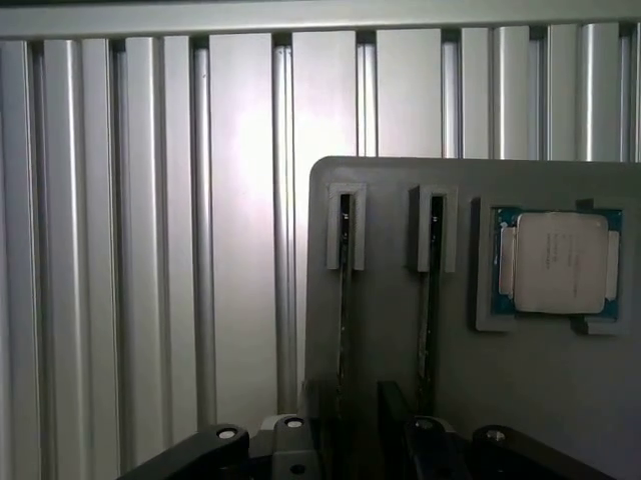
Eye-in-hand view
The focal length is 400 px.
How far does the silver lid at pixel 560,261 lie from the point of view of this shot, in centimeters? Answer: 16.2 centimeters
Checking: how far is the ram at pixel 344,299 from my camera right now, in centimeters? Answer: 16.9 centimeters
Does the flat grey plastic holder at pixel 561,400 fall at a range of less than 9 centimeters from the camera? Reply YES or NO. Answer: NO
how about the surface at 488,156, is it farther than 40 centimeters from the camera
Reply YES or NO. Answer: NO
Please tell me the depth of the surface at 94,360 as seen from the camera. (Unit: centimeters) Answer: 19.4 centimeters
